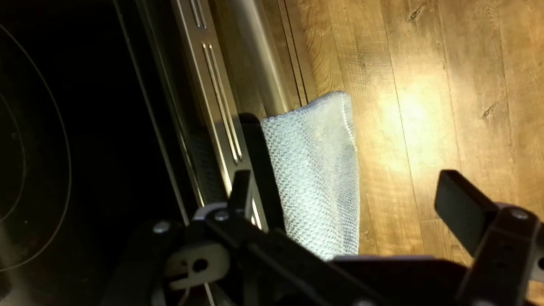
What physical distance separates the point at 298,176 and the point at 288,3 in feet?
2.434

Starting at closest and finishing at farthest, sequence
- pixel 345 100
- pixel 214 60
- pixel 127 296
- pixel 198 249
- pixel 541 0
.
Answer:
pixel 127 296
pixel 198 249
pixel 214 60
pixel 345 100
pixel 541 0

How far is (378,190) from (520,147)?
17.83 inches

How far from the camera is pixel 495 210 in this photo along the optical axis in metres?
0.122

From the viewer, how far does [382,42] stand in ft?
3.458

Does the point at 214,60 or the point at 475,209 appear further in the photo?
the point at 214,60

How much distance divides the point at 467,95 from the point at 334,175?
845 mm

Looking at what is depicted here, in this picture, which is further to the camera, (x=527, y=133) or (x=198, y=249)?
(x=527, y=133)

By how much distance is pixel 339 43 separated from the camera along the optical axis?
3.548 ft

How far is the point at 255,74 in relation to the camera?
0.926ft

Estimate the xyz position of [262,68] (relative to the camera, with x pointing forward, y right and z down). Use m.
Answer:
(0.277, -0.007, -0.069)

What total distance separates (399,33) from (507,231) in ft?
3.501

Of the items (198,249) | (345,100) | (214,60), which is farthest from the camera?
(345,100)

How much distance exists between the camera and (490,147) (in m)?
1.067

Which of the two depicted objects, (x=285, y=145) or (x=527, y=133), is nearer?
(x=285, y=145)

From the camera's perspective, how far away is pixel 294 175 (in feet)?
0.942

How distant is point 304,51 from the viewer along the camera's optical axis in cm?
102.6

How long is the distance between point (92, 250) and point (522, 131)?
120.0 centimetres

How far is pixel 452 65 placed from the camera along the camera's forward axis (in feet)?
3.372

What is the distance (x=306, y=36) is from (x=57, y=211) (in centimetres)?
97.1

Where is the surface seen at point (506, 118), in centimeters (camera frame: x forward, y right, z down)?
(103.4, 72.5, -10.7)

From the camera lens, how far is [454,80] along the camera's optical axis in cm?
103.8

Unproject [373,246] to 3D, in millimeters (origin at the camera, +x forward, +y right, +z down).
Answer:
(1268, 380, 350)
